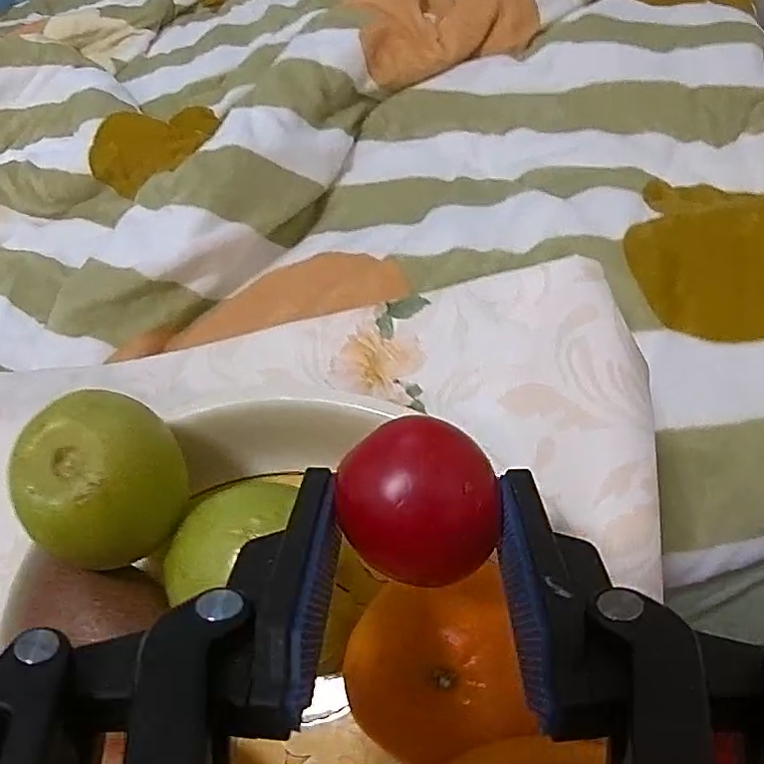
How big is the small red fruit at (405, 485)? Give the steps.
Actual span ≈ 3.2 cm
Opposite edges: (365, 437), (476, 569)
Apparent span = √((476 - 365)² + (569 - 437)²) = 172 px
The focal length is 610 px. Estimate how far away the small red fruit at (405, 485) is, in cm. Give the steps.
Depth = focal length · actual span / apparent span = 610 · 3.2 / 172 = 11.3 cm
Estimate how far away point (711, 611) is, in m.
0.400
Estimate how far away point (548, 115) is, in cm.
56.3
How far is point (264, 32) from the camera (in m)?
0.713
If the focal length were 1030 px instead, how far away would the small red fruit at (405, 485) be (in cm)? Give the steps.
Depth = focal length · actual span / apparent span = 1030 · 3.2 / 172 = 19.2 cm
